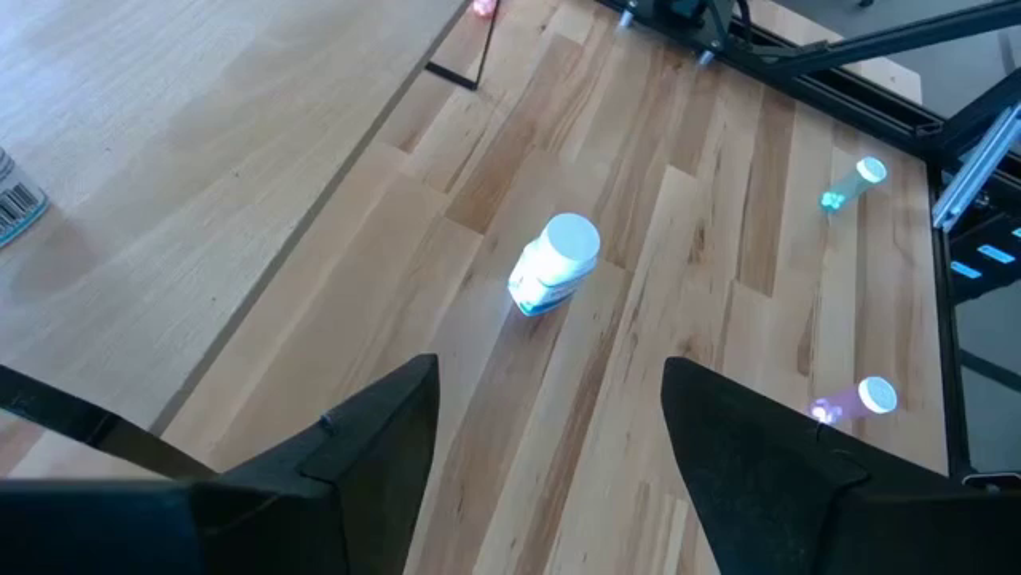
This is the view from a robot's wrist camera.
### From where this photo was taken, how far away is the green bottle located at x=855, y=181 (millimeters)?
Depth: 512 millimeters.

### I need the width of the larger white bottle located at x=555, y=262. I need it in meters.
It's about 0.05 meters across.

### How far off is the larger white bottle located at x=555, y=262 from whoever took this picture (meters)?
Somewhere near 0.35 meters.

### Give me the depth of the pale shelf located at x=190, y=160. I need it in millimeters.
Depth: 236 millimeters.

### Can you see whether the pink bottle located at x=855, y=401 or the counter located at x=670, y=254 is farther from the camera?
The counter is the farther one.

